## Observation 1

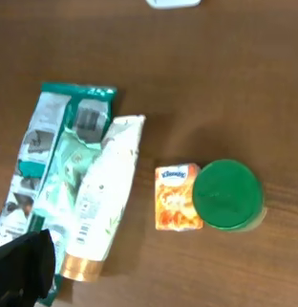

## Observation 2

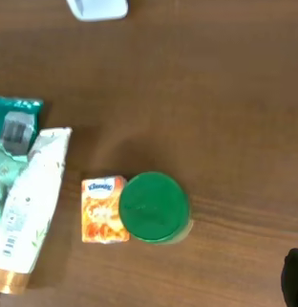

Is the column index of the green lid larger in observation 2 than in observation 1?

no

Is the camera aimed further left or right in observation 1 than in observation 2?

left

